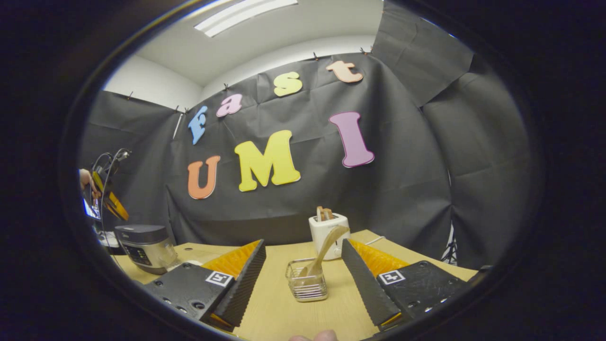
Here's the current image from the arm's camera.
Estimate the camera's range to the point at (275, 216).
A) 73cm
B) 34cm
A)
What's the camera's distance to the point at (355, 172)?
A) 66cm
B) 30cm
A)
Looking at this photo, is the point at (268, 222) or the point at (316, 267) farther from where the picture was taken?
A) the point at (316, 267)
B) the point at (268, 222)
B)
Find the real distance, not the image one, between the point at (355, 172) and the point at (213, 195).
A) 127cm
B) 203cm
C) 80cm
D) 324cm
C)
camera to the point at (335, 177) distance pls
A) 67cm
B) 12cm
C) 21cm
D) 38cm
A)
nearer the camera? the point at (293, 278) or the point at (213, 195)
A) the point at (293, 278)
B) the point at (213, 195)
A)
